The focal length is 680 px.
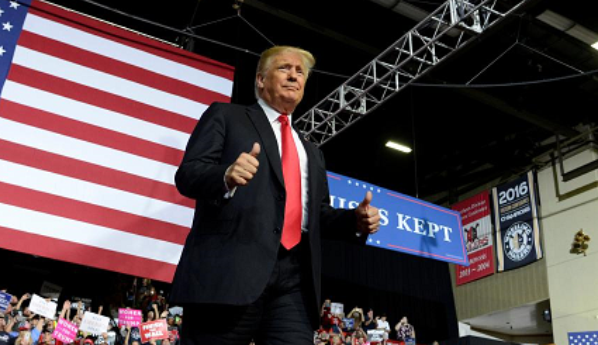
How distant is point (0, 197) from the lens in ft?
17.5

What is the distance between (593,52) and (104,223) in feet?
27.7

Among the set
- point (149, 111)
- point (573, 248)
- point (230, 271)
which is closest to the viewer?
point (230, 271)

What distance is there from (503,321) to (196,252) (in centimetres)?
1407

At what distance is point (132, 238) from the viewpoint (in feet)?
18.4

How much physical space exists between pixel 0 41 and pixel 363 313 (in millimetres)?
9960

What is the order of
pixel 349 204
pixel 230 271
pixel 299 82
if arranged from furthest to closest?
pixel 349 204, pixel 299 82, pixel 230 271

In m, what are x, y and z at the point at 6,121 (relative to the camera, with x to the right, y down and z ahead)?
(-2.49, -0.43, 5.66)

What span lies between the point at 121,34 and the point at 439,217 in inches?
184

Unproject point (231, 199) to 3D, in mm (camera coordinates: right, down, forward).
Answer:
(-149, 59, 1488)

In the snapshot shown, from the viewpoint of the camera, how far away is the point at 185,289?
4.70 feet

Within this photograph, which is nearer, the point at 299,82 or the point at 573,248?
the point at 299,82

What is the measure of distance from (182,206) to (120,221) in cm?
58

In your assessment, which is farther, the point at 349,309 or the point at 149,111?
the point at 349,309

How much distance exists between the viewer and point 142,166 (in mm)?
5949

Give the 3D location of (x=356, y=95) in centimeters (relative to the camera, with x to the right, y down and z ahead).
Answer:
(74, -100, 879)

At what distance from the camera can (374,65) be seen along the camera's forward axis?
337 inches

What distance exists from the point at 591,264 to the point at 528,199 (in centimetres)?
196

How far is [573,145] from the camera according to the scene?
13.3m

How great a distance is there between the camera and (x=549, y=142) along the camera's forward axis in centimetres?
1383

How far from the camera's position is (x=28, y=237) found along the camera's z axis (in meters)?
5.31

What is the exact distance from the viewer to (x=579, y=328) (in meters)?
12.1

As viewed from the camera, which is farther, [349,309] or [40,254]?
[349,309]
